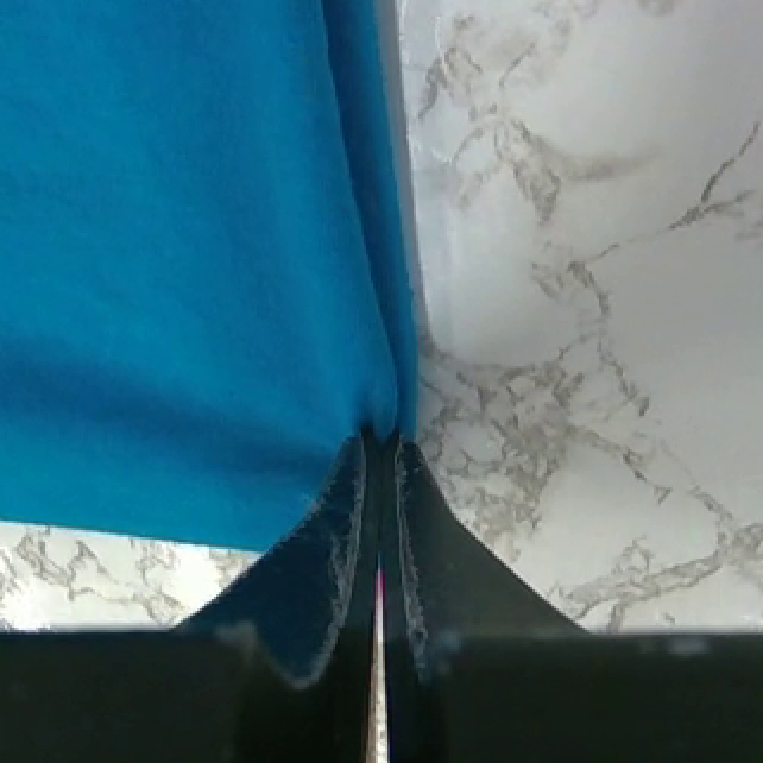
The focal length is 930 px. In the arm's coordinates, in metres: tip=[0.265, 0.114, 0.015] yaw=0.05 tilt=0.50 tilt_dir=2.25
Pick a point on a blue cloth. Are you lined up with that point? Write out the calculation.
Blue cloth: pixel (22, 234)
Spot straight below the gripper: (386, 455)
Offset right in the picture: about -0.057 m
Offset up in the picture: about 0.035 m
Picture right, in the arm's axes = (cos(yaw), sin(yaw)) = (cos(0.05), sin(0.05)) = (0.999, 0.050)
Picture up, in the arm's axes = (-sin(yaw), cos(yaw)) = (-0.050, 0.999)
Move = offset right * picture right + offset up * picture up = -0.057 * (0.999, 0.050) + 0.035 * (-0.050, 0.999) = (-0.059, 0.032) m
Target = tip + move = (0.265, 0.114) + (-0.059, 0.032) = (0.206, 0.146) m
Length of the move = sqrt((-0.059)^2 + 0.032^2) = 0.067 m
Lined up (within 0.02 m)? 0.067 >= 0.02, so no
